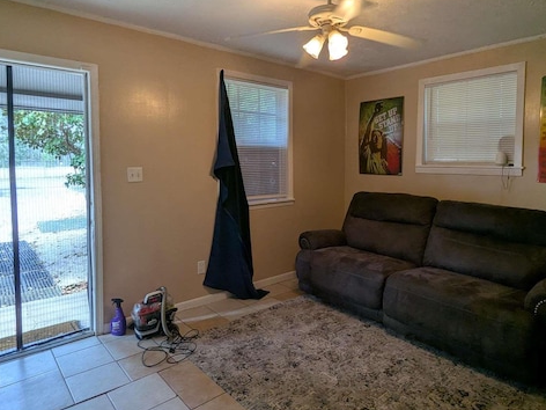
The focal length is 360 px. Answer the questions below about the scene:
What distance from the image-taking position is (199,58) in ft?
10.4

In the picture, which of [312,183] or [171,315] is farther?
[312,183]

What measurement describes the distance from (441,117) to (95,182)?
10.9 ft

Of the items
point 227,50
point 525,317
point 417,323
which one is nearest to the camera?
point 525,317

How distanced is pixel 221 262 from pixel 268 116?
159 cm

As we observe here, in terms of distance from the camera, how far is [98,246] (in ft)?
9.08

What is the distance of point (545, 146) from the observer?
297 cm

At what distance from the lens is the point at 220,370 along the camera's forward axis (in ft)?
7.83

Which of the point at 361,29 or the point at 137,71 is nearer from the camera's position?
the point at 361,29

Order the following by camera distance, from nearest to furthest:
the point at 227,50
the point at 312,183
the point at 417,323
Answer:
the point at 417,323, the point at 227,50, the point at 312,183

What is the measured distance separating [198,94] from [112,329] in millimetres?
2055

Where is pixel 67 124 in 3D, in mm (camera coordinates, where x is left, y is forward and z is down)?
(1630, 2836, -645)

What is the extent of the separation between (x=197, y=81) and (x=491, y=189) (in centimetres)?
290

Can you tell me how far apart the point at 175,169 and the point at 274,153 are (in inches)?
47.4

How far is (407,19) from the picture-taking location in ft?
8.42

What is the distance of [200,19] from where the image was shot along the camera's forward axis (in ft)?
8.58

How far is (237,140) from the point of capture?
3572 millimetres

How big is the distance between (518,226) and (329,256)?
59.6 inches

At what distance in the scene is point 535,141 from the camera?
9.96 feet

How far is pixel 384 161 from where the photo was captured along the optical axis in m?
4.13

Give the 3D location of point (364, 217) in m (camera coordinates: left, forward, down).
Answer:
(-0.96, 3.76, 0.12)

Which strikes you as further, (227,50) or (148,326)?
(227,50)

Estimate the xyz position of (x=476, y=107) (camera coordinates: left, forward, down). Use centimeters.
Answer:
(-197, 341, -95)
